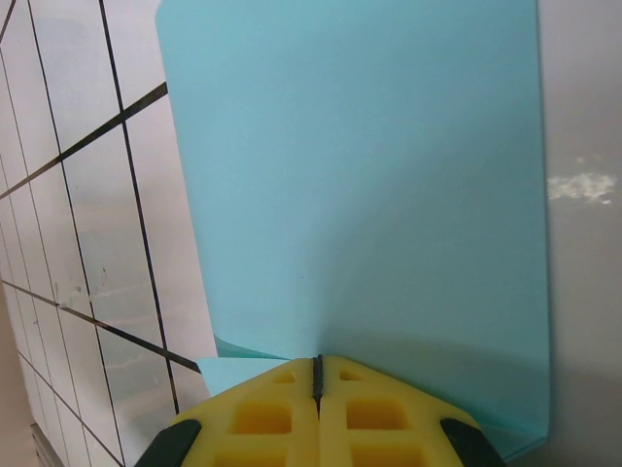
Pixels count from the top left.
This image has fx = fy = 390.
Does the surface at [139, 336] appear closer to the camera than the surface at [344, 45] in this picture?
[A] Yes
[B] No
B
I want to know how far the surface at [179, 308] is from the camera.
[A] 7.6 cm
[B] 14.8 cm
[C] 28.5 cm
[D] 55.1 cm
B
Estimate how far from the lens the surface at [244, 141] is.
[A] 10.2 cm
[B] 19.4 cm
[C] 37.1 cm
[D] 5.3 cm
A
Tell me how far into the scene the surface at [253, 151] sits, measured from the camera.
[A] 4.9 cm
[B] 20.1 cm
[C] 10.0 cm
C
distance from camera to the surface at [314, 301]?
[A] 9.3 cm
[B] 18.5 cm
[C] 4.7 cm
A
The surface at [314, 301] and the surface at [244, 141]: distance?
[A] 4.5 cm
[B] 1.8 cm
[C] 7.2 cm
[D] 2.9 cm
A
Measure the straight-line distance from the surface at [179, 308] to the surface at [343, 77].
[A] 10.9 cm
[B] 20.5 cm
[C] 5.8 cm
A
